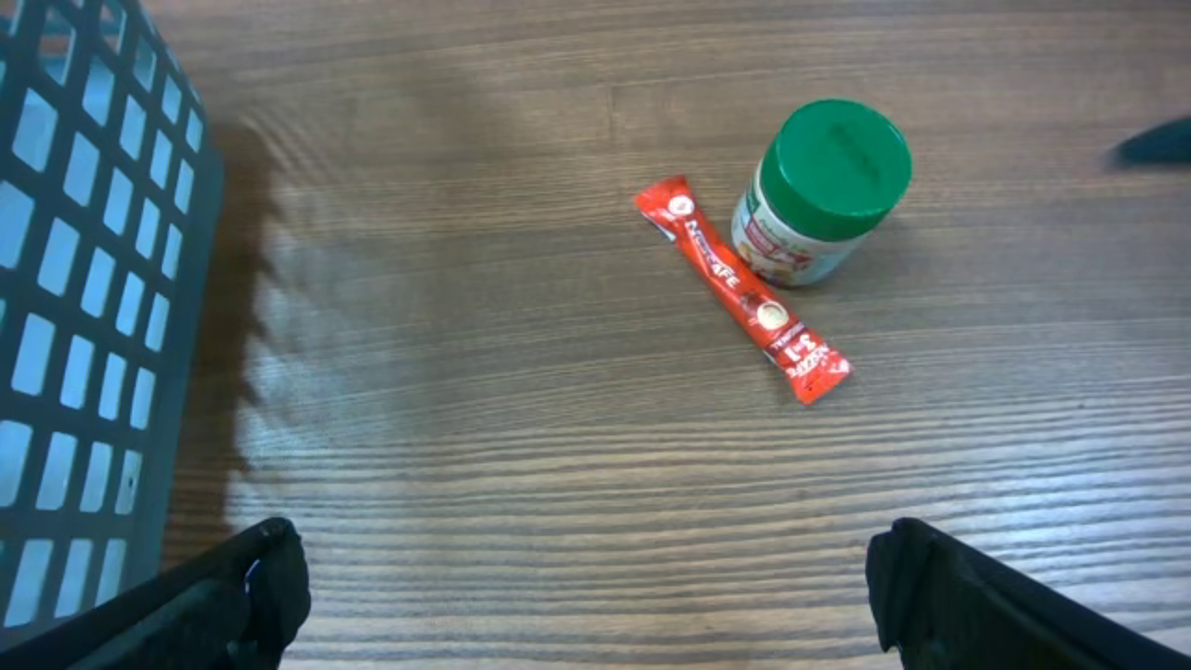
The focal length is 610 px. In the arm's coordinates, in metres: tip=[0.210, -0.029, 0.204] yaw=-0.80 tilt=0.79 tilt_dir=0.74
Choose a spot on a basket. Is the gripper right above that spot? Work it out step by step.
Basket: at (108, 157)
Going straight down, the gripper lands at: (579, 547)
Gap right in the picture: about -0.192 m
Gap up in the picture: about 0.148 m
Picture right, in the arm's axes = (cos(yaw), sin(yaw)) = (cos(-0.80), sin(-0.80)) = (0.697, -0.717)
Picture up, in the arm's axes = (-sin(yaw), cos(yaw)) = (0.717, 0.697)
Move = gap right * picture right + gap up * picture up = -0.192 * (0.697, -0.717) + 0.148 * (0.717, 0.697) = (-0.028, 0.241) m
New position = tip + move = (0.210, -0.029) + (-0.028, 0.241) = (0.182, 0.212) m
Length of the move = sqrt((-0.028)^2 + 0.241^2) = 0.243 m
Lined up (within 0.02 m)? 0.243 >= 0.02, so no
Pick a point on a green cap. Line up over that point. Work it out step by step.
Green cap: at (838, 166)
Going straight down, the gripper lands at: (579, 547)
Gap right in the picture: about 0.118 m
Gap up in the picture: about 0.169 m
Picture right, in the arm's axes = (cos(yaw), sin(yaw)) = (cos(-0.80), sin(-0.80)) = (0.697, -0.717)
Picture up, in the arm's axes = (-sin(yaw), cos(yaw)) = (0.717, 0.697)
Move = gap right * picture right + gap up * picture up = 0.118 * (0.697, -0.717) + 0.169 * (0.717, 0.697) = (0.203, 0.033) m
New position = tip + move = (0.210, -0.029) + (0.203, 0.033) = (0.413, 0.004) m
Length of the move = sqrt(0.203^2 + 0.033^2) = 0.206 m
Lined up to begin with (within 0.02 m)? 0.206 >= 0.02, so no
